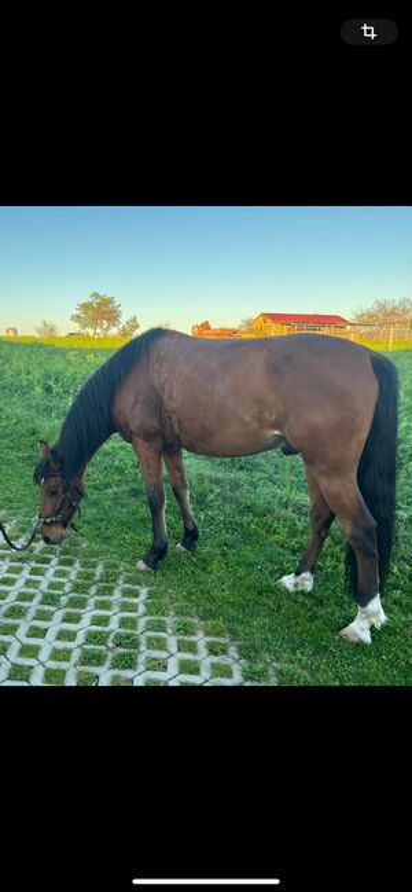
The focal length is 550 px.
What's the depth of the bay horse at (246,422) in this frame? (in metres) 3.46 metres
